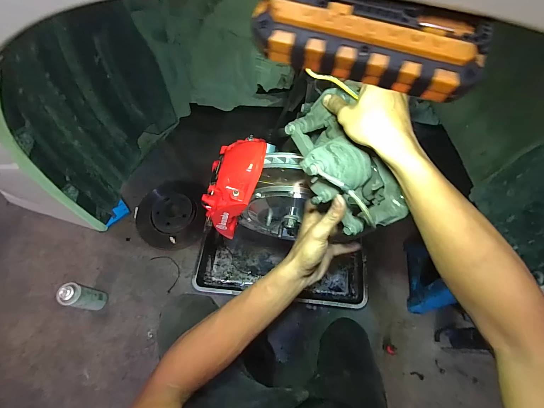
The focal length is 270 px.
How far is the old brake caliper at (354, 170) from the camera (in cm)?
39.7
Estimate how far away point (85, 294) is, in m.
0.847
